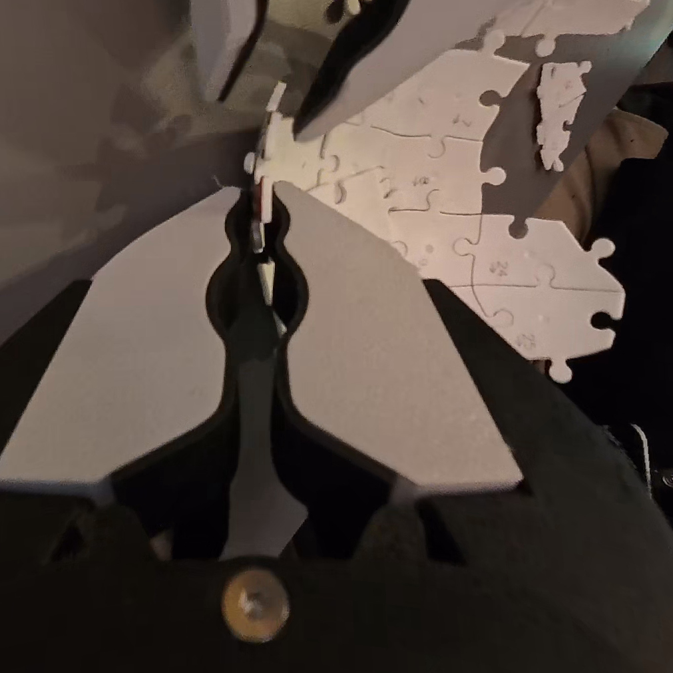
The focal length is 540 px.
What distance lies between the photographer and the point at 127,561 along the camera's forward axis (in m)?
0.058

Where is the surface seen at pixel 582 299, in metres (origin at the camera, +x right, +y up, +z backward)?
(0.072, 0.014, -0.175)

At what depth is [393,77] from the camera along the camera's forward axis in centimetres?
9.9

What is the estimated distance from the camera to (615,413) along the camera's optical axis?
14.44 inches

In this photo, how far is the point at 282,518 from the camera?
20.1 centimetres

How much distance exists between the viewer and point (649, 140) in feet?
1.226

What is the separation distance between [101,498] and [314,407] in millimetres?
28

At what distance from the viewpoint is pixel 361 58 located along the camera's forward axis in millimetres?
93

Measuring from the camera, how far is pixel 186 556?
17.1 centimetres

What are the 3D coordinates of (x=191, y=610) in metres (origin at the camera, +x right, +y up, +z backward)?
(-0.014, -0.024, -0.053)

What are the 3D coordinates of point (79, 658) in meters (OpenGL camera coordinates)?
(-0.022, -0.027, -0.049)

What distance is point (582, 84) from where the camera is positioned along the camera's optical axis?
25.9cm

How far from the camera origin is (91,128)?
0.338 feet
